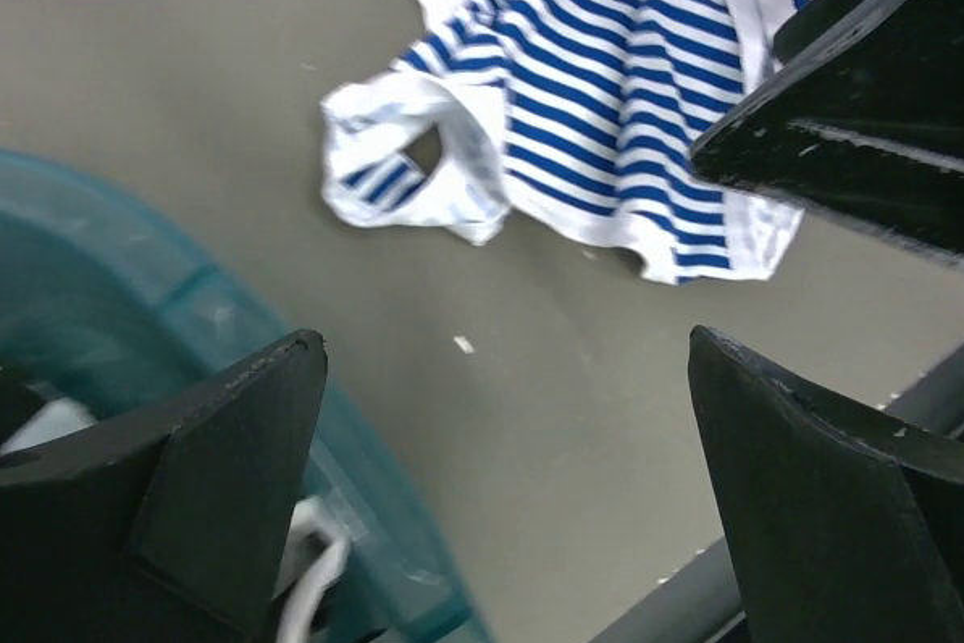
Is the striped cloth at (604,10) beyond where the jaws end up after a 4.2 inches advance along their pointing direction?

yes

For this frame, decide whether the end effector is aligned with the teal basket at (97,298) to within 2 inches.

no

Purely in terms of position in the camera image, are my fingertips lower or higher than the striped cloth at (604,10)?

lower

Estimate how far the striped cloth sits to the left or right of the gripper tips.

right by 1.5 inches

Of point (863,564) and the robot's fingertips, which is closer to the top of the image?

the robot's fingertips

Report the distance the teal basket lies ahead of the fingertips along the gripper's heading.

~0.5 inches

